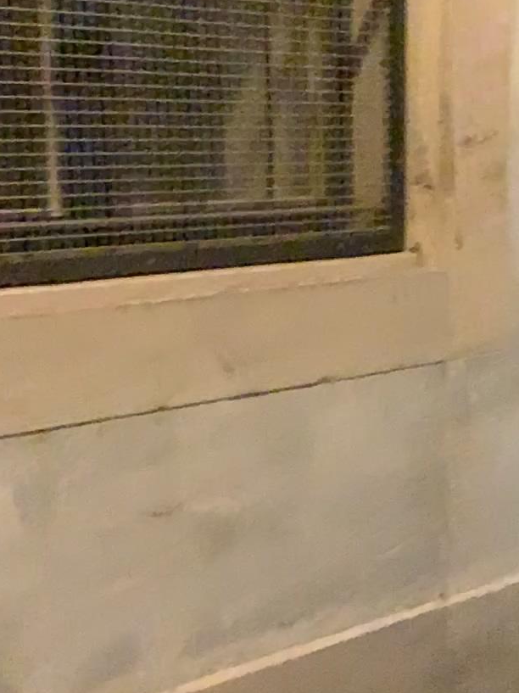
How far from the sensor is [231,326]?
78.8 inches

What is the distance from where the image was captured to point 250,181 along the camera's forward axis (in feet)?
7.00

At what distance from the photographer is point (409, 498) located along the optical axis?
90.5 inches

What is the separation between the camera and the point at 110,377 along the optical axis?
1.88 m

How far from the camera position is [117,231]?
6.54ft

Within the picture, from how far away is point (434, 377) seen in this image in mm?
2299

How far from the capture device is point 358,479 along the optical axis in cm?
222

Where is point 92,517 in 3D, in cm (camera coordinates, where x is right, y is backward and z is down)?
(-23, -190, 24)

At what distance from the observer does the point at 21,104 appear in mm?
1871

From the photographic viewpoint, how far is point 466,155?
7.50 ft
